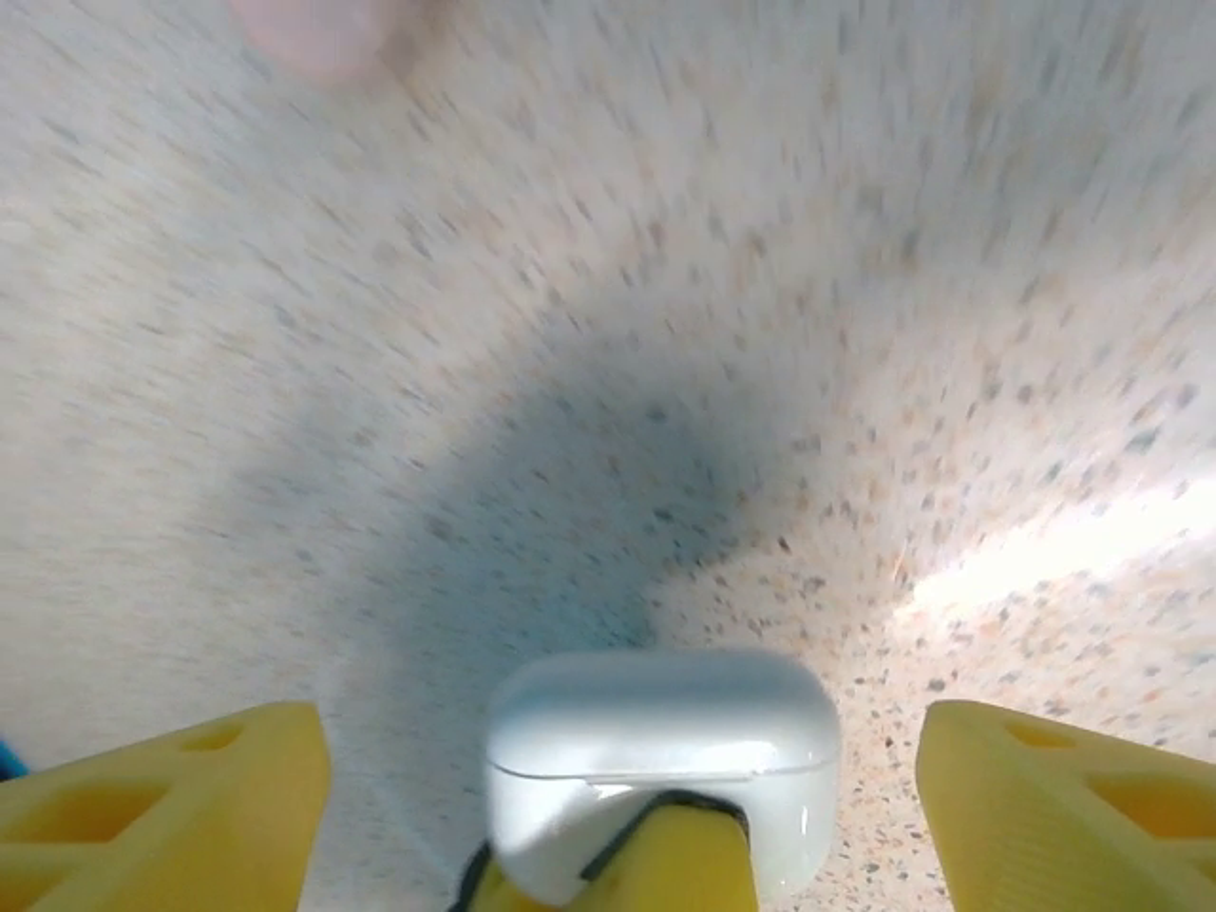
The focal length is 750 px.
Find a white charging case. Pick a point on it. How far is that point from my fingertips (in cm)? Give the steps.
Where the fingertips would meet: at (621, 740), depth: about 9.3 cm
White charging case: at (597, 732), depth: about 11.4 cm
Ahead = object depth - fingertip depth = 11.4 - 9.3 = 2.1 cm
Right of the fingertips: about -0.3 cm
Down from the fingertips: about 0.7 cm
Total distance = sqrt(ahead^2 + right^2 + down^2) = sqrt(2.1^2 + (-0.3)^2 + 0.7^2) = 2.2 cm
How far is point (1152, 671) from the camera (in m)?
0.149
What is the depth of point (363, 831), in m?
0.322
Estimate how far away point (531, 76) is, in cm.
14.8
